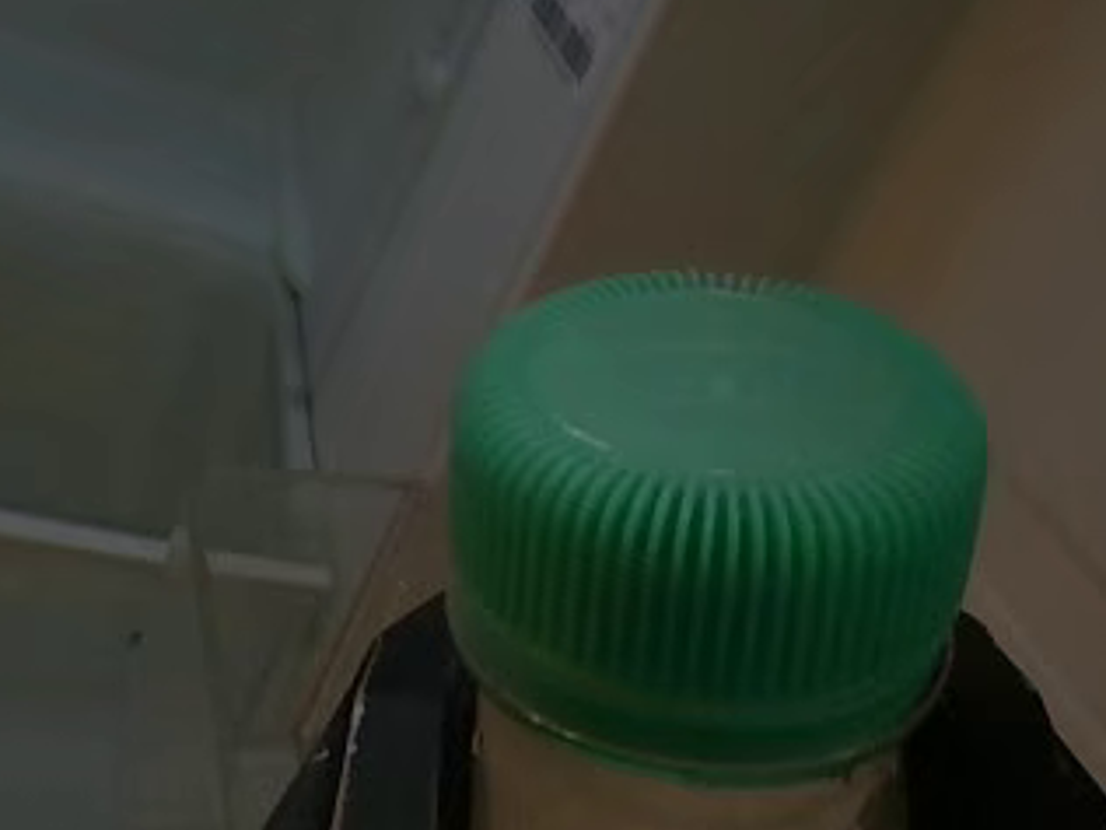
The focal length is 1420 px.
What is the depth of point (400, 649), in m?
0.08
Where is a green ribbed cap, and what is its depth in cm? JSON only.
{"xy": [715, 499], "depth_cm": 6.3}
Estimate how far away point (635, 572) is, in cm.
6.4
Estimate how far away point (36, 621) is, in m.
0.49
